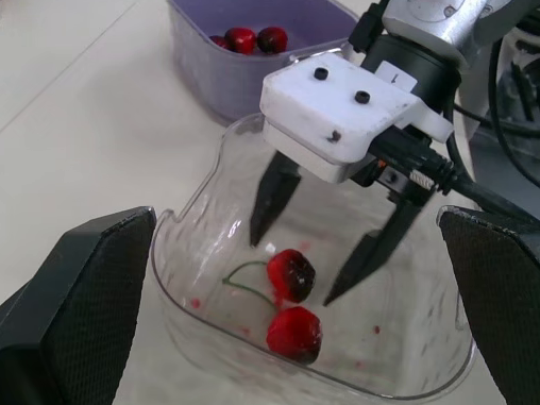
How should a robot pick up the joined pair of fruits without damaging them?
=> It should grip them gently and lift slowly so the fruits aren't squashed and the thin stems don't get pulled off.
I need to know: is the spot at pixel <294, 332> nearer the camera than the spot at pixel <377, 133> is? Yes or no?
=> No
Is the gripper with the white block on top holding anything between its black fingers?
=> No, its fingers are spread apart with nothing clamped between them.
Tell me the distance from the viewpoint to the spot at pixel <192, 13>. Round it.
=> 16 inches
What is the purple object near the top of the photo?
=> It is an open purple container.
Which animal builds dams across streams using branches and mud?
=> The beaver builds dams from branches and mud.
How far from the camera would you say the spot at pixel <515, 364> is? Round it.
=> 3 inches
